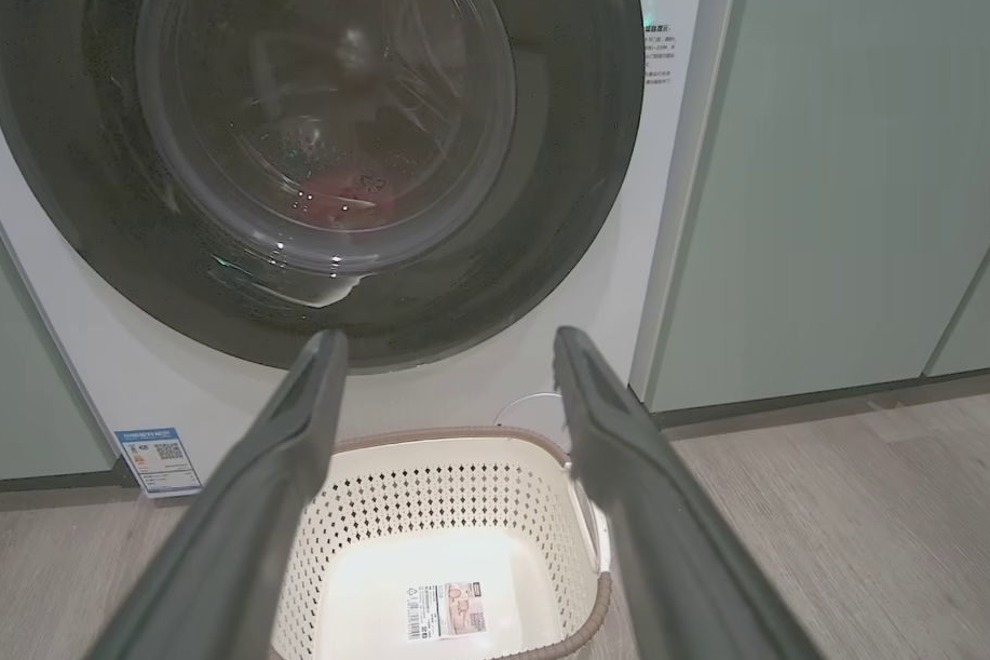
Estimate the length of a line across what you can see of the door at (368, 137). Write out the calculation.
Actual size ~ 47.4 cm
Opposite edges: (5, 137), (634, 137)
Apparent size = 634 - 5 = 629 px
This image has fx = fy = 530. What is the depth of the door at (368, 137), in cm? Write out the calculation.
Distance = focal length * actual size / apparent size = 530 * 47.4 / 629 = 39.9 cm
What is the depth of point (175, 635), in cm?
5.4
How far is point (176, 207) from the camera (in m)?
0.450
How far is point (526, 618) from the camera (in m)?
0.532
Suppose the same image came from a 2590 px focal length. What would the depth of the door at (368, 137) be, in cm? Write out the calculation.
Distance = focal length * actual size / apparent size = 2590 * 47.4 / 629 = 195.2 cm
